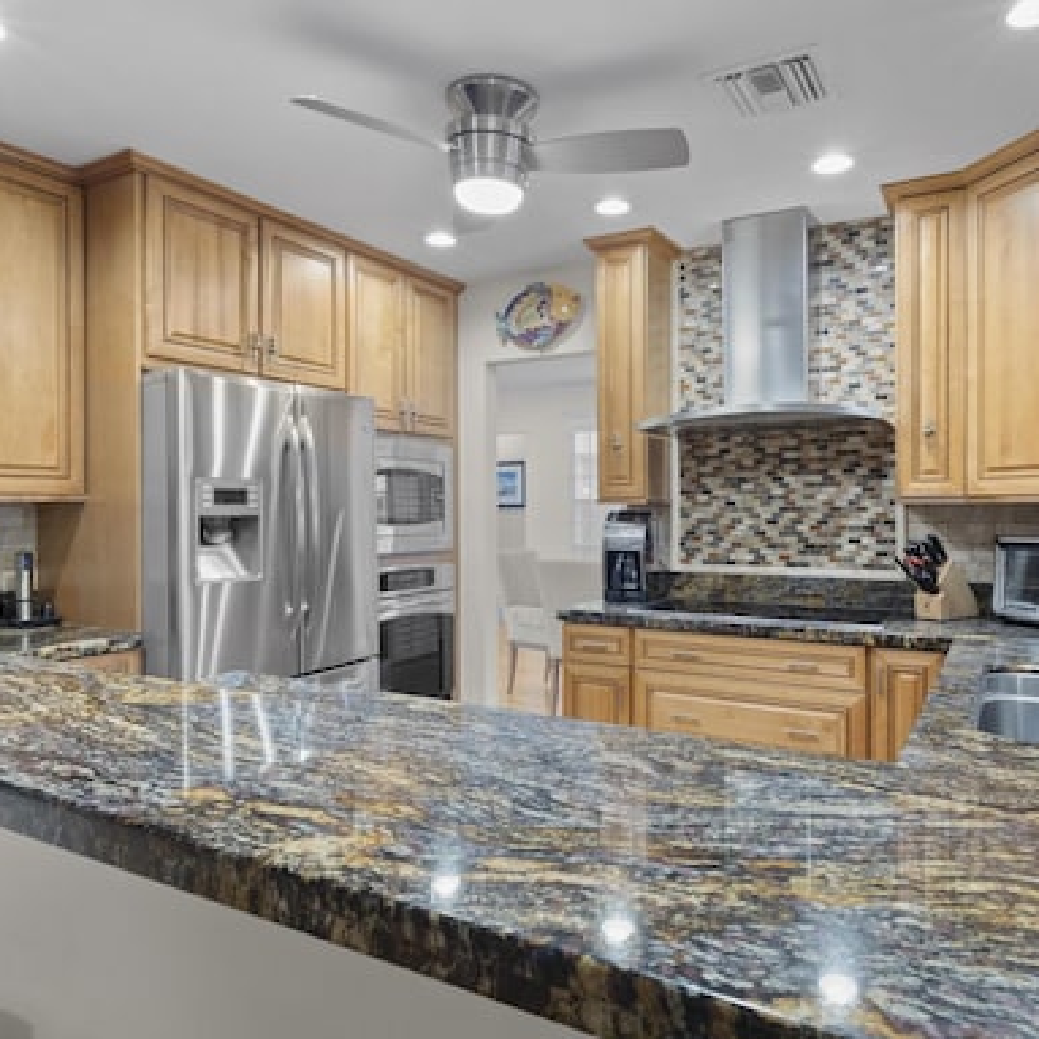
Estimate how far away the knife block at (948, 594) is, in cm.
299.4
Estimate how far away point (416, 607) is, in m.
3.746
